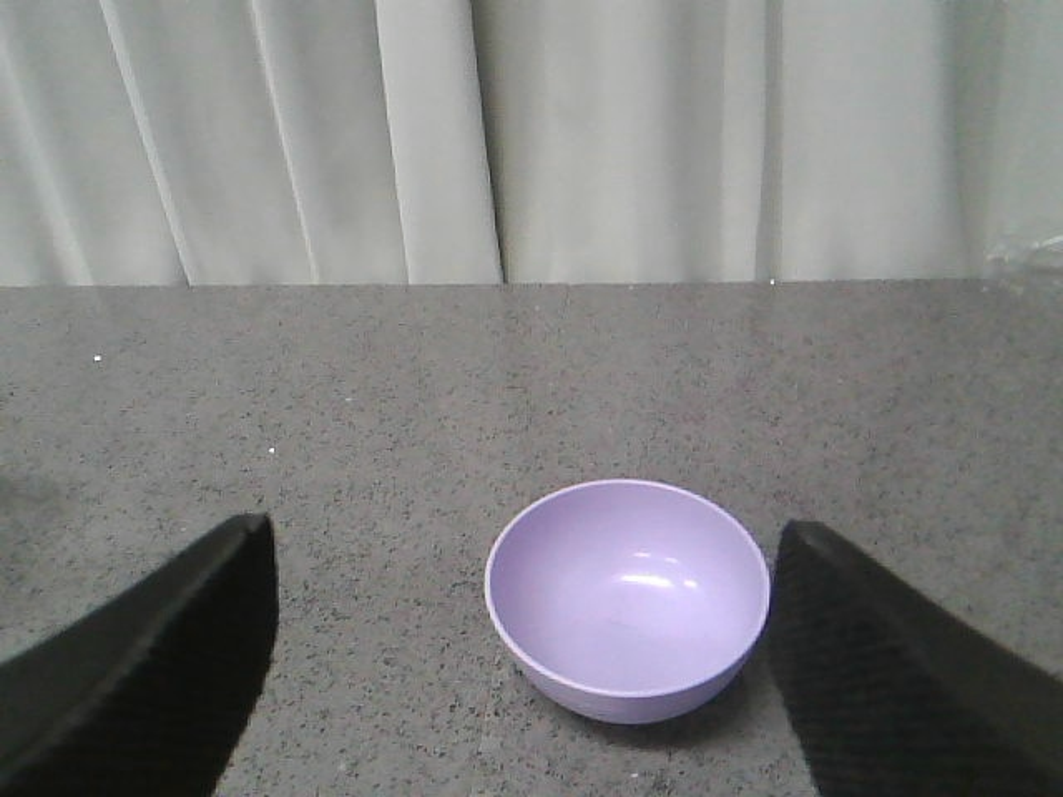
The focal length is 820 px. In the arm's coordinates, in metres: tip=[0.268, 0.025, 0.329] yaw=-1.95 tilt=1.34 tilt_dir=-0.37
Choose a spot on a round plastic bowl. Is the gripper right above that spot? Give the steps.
Round plastic bowl: at (630, 598)
Going straight down, the gripper lands: below the image
Error right in the image: about 0.045 m
Error up in the image: about 0.208 m
Image right, in the arm's axes = (cos(yaw), sin(yaw)) = (cos(-1.95), sin(-1.95)) = (-0.370, -0.929)
Image up, in the arm's axes = (-sin(yaw), cos(yaw)) = (0.929, -0.370)
Move = error right * image right + error up * image up = 0.045 * (-0.370, -0.929) + 0.208 * (0.929, -0.370) = (0.177, -0.119) m
Target = tip + move = (0.268, 0.025) + (0.177, -0.119) = (0.445, -0.094) m
Distance to move = sqrt(0.177^2 + (-0.119)^2) = 0.213 m
Lined up (within 0.02 m)? 0.213 >= 0.02, so no
